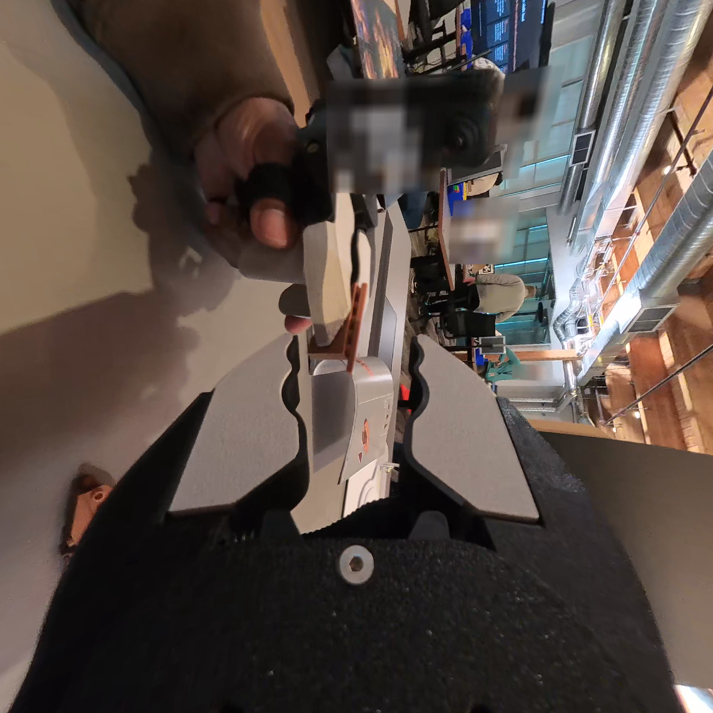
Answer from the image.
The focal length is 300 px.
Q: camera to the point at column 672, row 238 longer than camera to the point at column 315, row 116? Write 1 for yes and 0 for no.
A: 1
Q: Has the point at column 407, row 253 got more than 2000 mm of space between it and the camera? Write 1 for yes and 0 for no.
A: 0
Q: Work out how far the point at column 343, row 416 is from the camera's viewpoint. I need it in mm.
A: 425 mm
